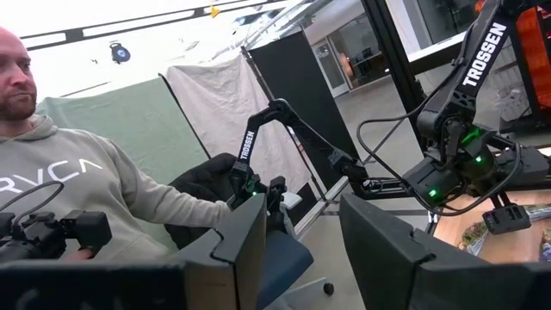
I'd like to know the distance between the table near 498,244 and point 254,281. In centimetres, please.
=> 58.8
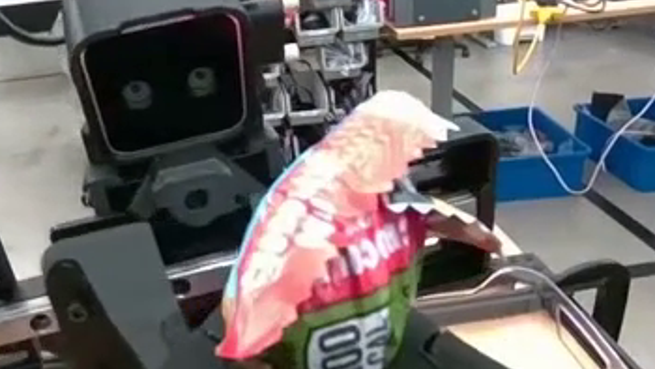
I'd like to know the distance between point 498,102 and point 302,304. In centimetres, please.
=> 352.1
